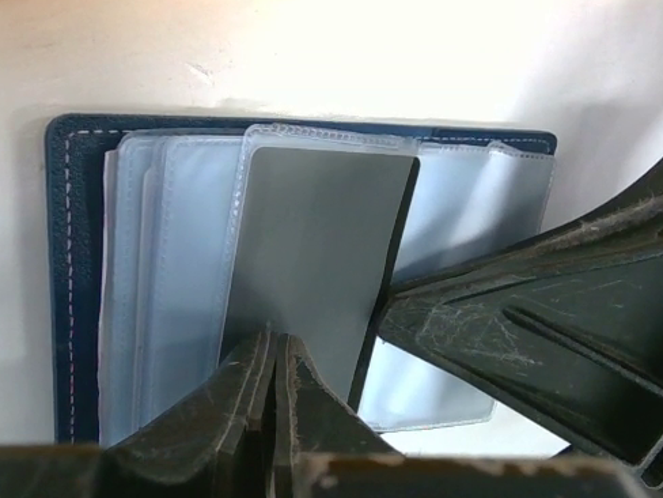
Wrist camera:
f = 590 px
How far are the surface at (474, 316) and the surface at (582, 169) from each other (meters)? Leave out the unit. 0.092
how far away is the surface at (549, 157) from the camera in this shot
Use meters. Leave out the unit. 0.199
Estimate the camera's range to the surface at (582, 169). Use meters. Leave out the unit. 0.223
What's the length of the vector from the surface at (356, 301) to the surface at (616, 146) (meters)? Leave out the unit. 0.130
